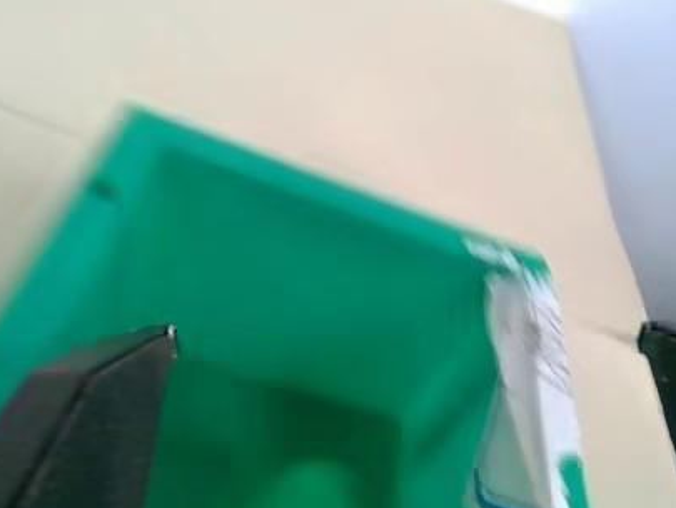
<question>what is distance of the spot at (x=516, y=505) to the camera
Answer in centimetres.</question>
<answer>Somewhere near 14.9cm.</answer>
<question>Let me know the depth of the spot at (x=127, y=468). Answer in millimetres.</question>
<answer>80mm, roughly.</answer>
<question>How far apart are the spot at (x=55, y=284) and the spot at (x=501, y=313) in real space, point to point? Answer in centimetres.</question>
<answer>11.3cm or so.</answer>
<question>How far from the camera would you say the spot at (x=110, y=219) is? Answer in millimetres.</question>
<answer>It's about 167mm away.</answer>
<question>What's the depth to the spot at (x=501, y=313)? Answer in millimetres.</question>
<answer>I'd say 181mm.</answer>
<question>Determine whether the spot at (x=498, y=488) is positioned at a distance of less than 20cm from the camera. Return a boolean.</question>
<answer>True</answer>
